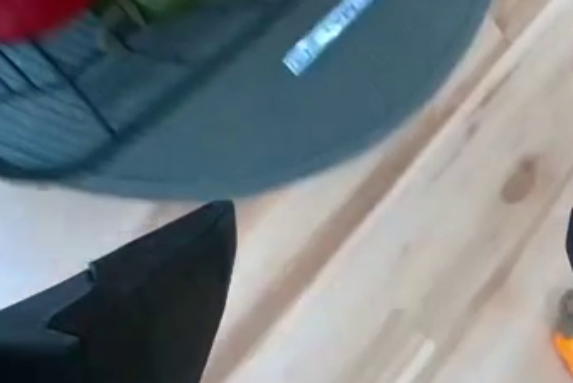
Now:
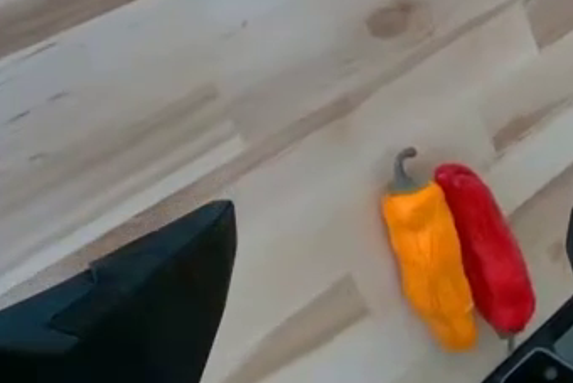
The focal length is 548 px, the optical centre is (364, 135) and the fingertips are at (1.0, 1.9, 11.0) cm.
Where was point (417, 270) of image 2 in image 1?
out of view
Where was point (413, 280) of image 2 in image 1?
out of view
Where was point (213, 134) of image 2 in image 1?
[409, 347]
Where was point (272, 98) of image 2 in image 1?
[445, 296]
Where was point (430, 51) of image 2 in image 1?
[558, 193]
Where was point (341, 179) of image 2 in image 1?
[517, 336]
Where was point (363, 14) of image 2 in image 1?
[496, 189]
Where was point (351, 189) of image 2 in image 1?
[527, 341]
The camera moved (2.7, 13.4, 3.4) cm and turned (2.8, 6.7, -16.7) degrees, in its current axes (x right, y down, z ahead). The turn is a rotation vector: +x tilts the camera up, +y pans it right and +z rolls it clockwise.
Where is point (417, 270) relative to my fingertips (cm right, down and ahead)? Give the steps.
Match in image 1: out of view, so can't triangulate
Depth by eye ~ 31.5 cm
Right of the camera = (x - centre x) * depth / focal length = (417 - 364) * 31.5 / 548 = 3.0 cm
Down from the camera = (y - centre y) * depth / focal length = (270 - 135) * 31.5 / 548 = 7.8 cm
From the fingertips = (right, down, depth) - fingertips = (3.0, 7.8, 31.5) - (1.0, 1.9, 11.0) = (2.0, 5.9, 20.5) cm
Between the fingers? no
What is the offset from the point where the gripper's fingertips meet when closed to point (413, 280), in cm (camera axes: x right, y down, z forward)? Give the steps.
Match in image 1: out of view, so can't triangulate
Depth by eye ~ 31.9 cm
Right of the camera = (x - centre x) * depth / focal length = (413 - 364) * 31.9 / 548 = 2.9 cm
Down from the camera = (y - centre y) * depth / focal length = (280 - 135) * 31.9 / 548 = 8.4 cm
From the fingertips = (right, down, depth) - fingertips = (2.9, 8.4, 31.9) - (1.0, 1.9, 11.0) = (1.9, 6.5, 20.9) cm
Between the fingers? no
